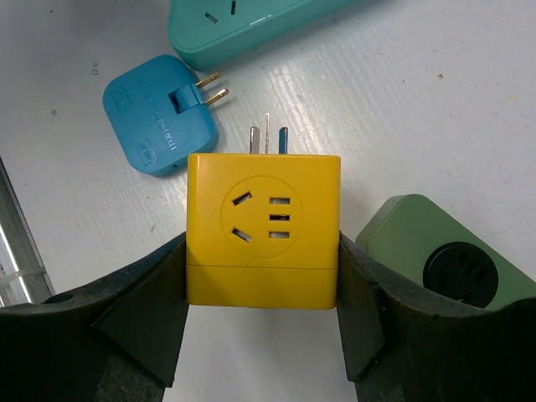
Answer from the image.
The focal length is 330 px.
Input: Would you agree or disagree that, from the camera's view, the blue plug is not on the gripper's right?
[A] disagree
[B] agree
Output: [B] agree
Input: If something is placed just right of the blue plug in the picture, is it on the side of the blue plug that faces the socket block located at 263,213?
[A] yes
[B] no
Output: [A] yes
